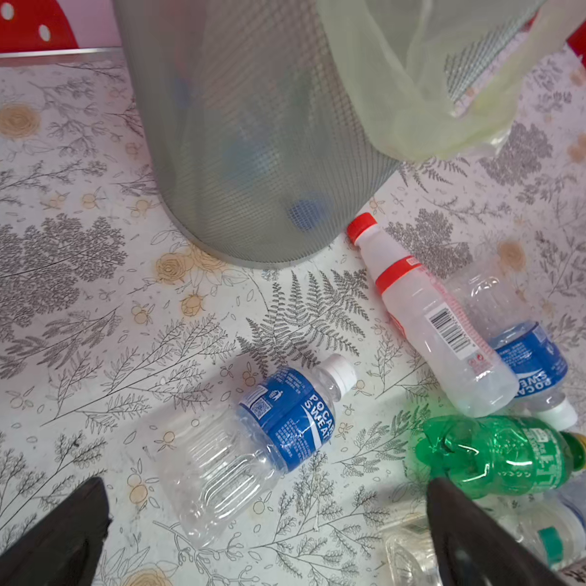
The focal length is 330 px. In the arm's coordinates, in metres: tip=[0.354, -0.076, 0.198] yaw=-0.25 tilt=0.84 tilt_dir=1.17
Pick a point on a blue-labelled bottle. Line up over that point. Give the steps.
Blue-labelled bottle: pixel (230, 462)
Spot straight below the gripper: (227, 461)
Offset right in the picture ≈ 0.003 m
Offset up in the picture ≈ -0.001 m
Picture right, in the arm's axes = (cos(yaw), sin(yaw)) = (cos(-0.25), sin(-0.25)) = (0.969, -0.247)
Picture up, in the arm's axes = (-sin(yaw), cos(yaw)) = (0.247, 0.969)
Move = offset right · picture right + offset up · picture up = 0.003 · (0.969, -0.247) + (-0.001) · (0.247, 0.969) = (0.003, -0.002) m
Goal = tip + move = (0.354, -0.076) + (0.003, -0.002) = (0.357, -0.078) m
Length of the move = √(0.003² + (-0.002)²) = 0.004 m
Lined up before moving (within 0.02 m)? 0.004 < 0.02, so yes
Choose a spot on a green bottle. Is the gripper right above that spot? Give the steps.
Green bottle: pixel (500, 454)
Spot straight below the gripper: (227, 461)
Offset right in the picture ≈ 0.214 m
Offset up in the picture ≈ 0.004 m
Picture right, in the arm's axes = (cos(yaw), sin(yaw)) = (cos(-0.25), sin(-0.25)) = (0.969, -0.247)
Picture up, in the arm's axes = (-sin(yaw), cos(yaw)) = (0.247, 0.969)
Move = offset right · picture right + offset up · picture up = 0.214 · (0.969, -0.247) + 0.004 · (0.247, 0.969) = (0.208, -0.049) m
Goal = tip + move = (0.354, -0.076) + (0.208, -0.049) = (0.562, -0.125) m
Length of the move = √(0.208² + (-0.049)²) = 0.214 m
Lined up (within 0.02 m)? 0.214 ≥ 0.02, so no
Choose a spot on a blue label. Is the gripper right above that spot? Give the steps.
Blue label: pixel (533, 357)
Spot straight below the gripper: (227, 461)
Offset right in the picture ≈ 0.266 m
Offset up in the picture ≈ 0.079 m
Picture right, in the arm's axes = (cos(yaw), sin(yaw)) = (cos(-0.25), sin(-0.25)) = (0.969, -0.247)
Picture up, in the arm's axes = (-sin(yaw), cos(yaw)) = (0.247, 0.969)
Move = offset right · picture right + offset up · picture up = 0.266 · (0.969, -0.247) + 0.079 · (0.247, 0.969) = (0.277, 0.011) m
Goal = tip + move = (0.354, -0.076) + (0.277, 0.011) = (0.631, -0.065) m
Length of the move = √(0.277² + 0.011²) = 0.277 m
Lined up (within 0.02 m)? 0.277 ≥ 0.02, so no
